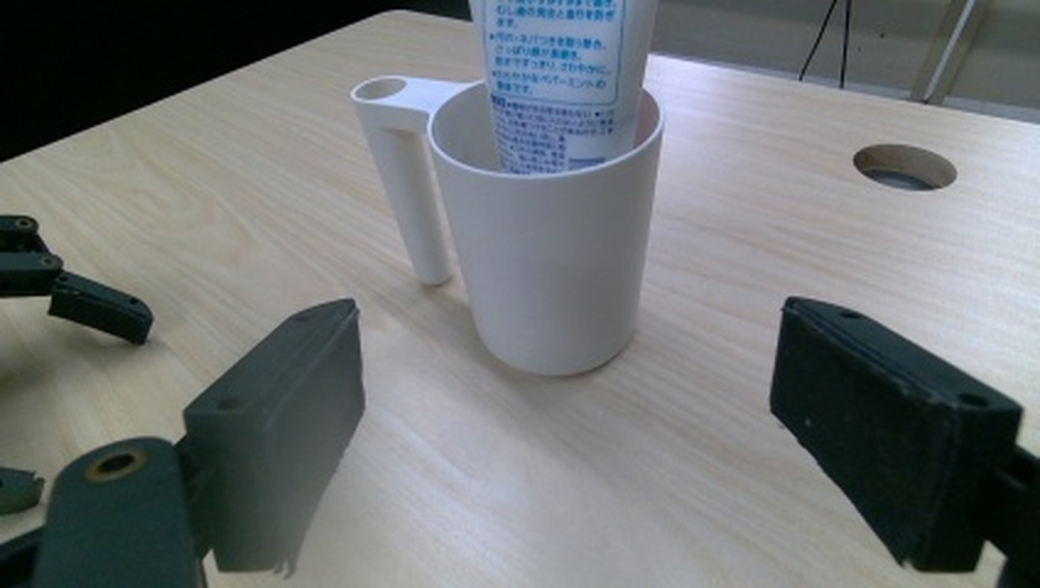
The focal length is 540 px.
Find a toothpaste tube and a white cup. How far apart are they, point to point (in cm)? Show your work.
Toothpaste tube: pixel (558, 74), depth: about 15.0 cm
White cup: pixel (553, 231), depth: about 15.8 cm
Offset in the image plane: about 4.3 cm
Depth offset = 15.8 - 15.0 = 0.8 cm
Straight-line distance = sqrt(offset in the image plane^2 + depth offset^2) = sqrt(4.3^2 + 0.8^2) = 4.4 cm
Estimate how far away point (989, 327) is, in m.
0.213
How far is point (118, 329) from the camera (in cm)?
24.3
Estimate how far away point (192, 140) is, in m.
0.415
